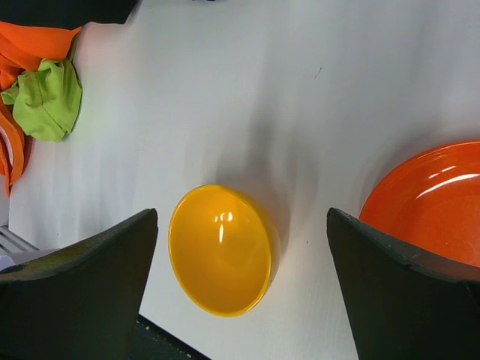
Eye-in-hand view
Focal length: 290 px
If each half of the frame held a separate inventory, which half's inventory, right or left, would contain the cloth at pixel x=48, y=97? left
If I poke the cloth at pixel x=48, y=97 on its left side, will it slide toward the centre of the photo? yes
